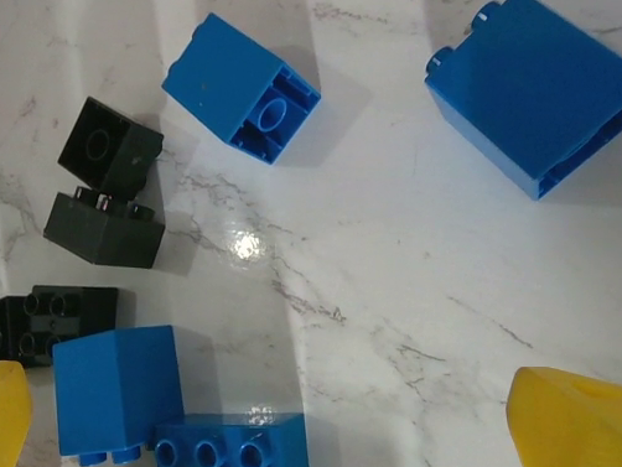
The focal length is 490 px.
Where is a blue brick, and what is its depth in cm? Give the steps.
Pixel: (115, 377)
Opposite edges: (113, 331), (124, 462)
Span in pixels = √((124 - 113)² + (462 - 331)²) = 131 px
Physical span ≈ 4.2 cm
Distance = focal length × physical span / span in pixels = 490 × 4.2 / 131 = 15.7 cm
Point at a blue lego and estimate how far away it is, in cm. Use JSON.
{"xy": [532, 89], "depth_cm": 11.5}
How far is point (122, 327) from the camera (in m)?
0.205
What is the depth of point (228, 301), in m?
0.182
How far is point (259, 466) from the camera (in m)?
0.141
